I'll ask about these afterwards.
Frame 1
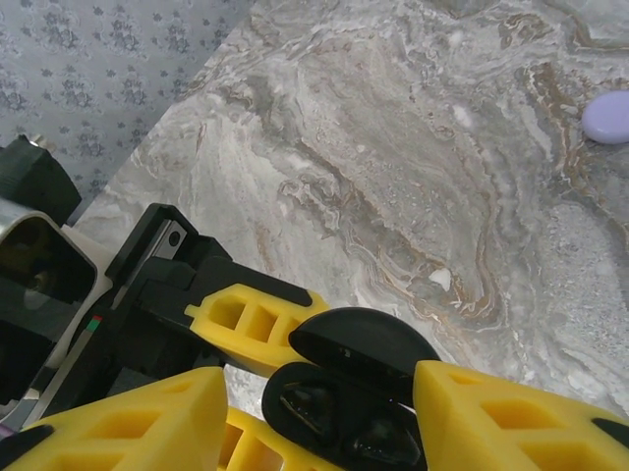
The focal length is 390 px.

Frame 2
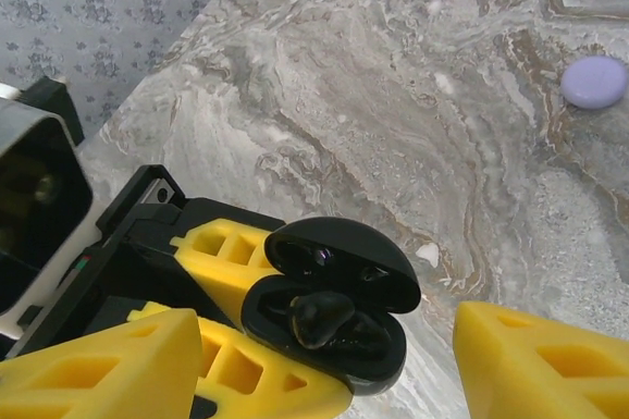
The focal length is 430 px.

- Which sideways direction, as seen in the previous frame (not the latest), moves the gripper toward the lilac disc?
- Right.
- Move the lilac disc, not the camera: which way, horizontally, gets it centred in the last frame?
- Left.
